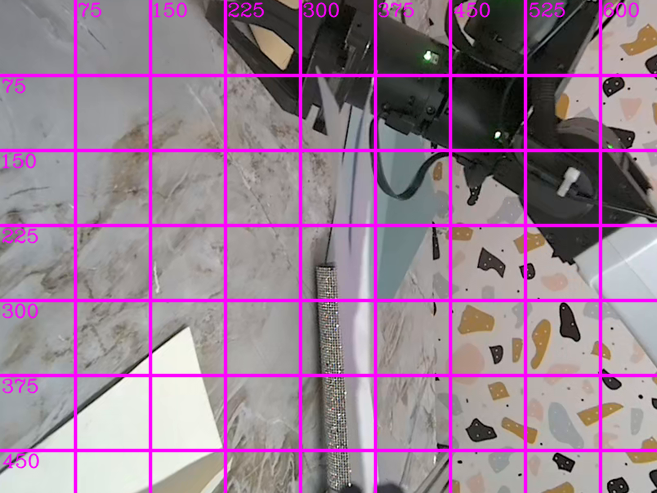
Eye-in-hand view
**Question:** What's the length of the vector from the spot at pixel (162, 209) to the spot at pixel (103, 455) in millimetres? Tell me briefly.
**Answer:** roughly 132 mm

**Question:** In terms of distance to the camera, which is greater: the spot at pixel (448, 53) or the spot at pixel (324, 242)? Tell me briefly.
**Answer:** The more distant is the spot at pixel (324, 242).

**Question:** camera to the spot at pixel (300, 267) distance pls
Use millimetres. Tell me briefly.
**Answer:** Estimated at 479 mm.

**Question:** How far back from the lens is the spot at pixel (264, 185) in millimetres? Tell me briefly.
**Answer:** Estimated at 431 mm.

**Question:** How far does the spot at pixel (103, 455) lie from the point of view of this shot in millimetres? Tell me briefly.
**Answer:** The spot at pixel (103, 455) sits about 321 mm away.

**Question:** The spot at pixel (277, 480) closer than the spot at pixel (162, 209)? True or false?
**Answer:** False

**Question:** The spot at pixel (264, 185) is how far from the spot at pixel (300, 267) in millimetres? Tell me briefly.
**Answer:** About 82 mm, straight-line.

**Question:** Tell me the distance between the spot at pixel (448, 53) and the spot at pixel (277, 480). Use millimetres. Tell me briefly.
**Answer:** I get 336 mm.

